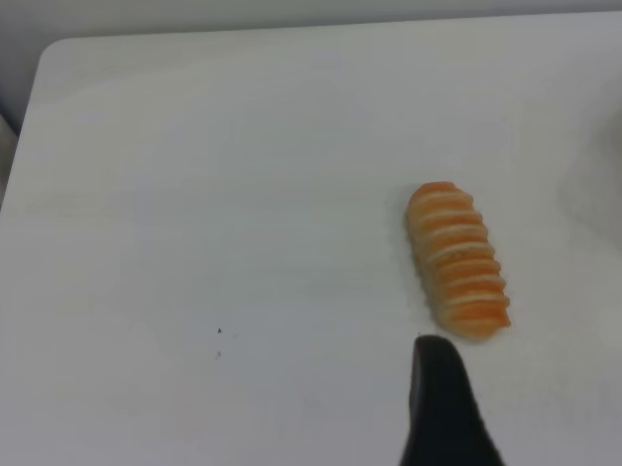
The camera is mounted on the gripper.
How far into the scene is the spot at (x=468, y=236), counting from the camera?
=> 0.508 m
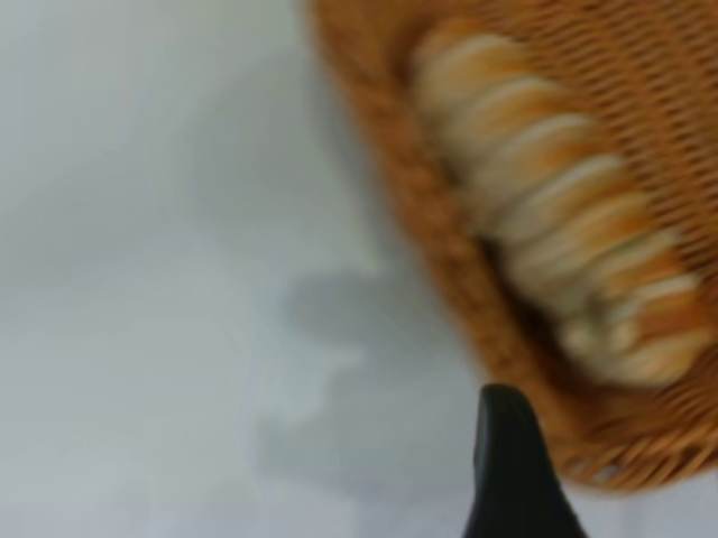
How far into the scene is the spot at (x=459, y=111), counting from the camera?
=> 0.238 m
